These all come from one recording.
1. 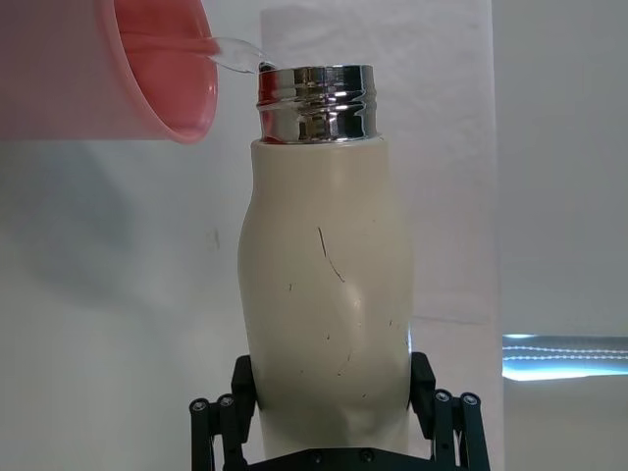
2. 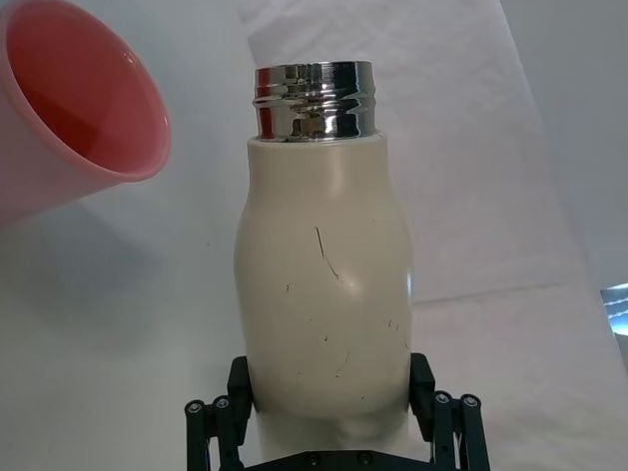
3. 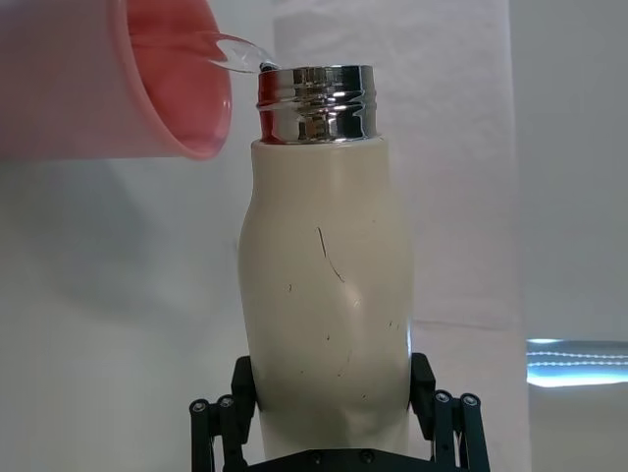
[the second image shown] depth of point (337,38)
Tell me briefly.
About 534 mm from the camera.
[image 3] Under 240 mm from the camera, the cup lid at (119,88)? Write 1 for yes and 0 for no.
1
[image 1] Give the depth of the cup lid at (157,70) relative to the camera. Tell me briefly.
Approximately 163 mm.
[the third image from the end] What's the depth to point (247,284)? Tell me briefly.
139 mm.
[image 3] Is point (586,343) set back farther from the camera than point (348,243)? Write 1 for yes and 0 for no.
1
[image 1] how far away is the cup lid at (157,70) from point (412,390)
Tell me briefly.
~172 mm
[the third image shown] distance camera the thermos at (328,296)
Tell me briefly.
Approximately 127 mm.
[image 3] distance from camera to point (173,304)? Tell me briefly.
Close to 257 mm.
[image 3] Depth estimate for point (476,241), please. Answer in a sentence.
The depth is 512 mm.
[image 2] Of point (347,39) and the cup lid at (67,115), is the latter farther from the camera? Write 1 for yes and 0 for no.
0
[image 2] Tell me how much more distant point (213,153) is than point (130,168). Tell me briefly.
203 mm behind.
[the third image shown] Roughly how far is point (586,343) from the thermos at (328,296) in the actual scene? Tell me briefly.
778 mm
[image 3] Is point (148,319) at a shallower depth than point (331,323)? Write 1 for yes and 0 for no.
0
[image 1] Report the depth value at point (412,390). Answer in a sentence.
The camera is 158 mm from point (412,390).
